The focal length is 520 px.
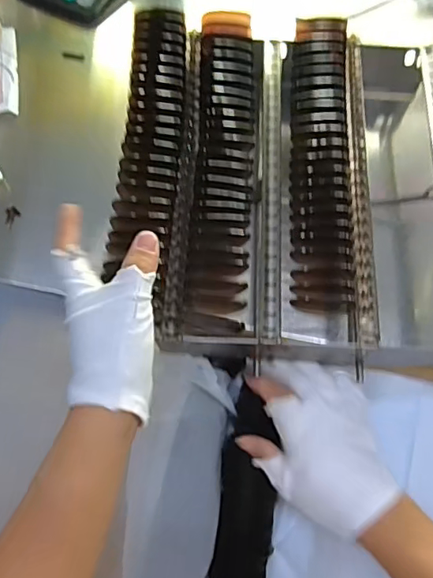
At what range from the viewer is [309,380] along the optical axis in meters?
0.434

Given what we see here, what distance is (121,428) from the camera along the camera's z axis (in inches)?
12.81

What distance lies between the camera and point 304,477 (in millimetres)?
405

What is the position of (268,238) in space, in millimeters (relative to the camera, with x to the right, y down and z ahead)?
(43, -42, 428)

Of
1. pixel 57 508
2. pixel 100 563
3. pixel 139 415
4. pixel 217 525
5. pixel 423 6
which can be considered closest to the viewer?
pixel 57 508

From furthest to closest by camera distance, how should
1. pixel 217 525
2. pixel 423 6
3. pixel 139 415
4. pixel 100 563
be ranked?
pixel 423 6, pixel 217 525, pixel 100 563, pixel 139 415

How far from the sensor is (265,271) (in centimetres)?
41.8

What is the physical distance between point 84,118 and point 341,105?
0.525 metres

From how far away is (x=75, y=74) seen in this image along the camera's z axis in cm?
80.6

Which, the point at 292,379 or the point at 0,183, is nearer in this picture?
the point at 292,379

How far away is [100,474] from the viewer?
315 millimetres

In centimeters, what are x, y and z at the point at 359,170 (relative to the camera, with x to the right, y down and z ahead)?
(12.0, -9.9, 44.0)

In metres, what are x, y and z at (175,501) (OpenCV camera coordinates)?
(-0.033, 0.171, 0.423)

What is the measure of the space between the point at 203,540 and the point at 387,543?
14.2 centimetres

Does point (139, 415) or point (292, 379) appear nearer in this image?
point (139, 415)

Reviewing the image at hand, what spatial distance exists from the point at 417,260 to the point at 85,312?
0.353 meters

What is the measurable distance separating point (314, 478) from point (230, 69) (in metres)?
0.348

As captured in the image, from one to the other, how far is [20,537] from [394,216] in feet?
1.496

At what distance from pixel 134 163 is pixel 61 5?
28.5cm

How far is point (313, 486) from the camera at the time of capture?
0.403 metres

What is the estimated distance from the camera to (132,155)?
43.7cm

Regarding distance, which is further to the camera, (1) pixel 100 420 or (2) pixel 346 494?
(2) pixel 346 494

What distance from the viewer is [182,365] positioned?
450 millimetres
